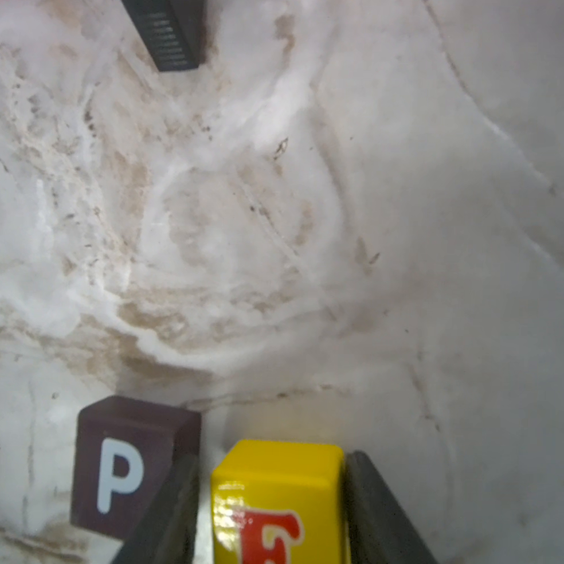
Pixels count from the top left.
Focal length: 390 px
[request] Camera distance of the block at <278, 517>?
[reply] 8.1 cm.
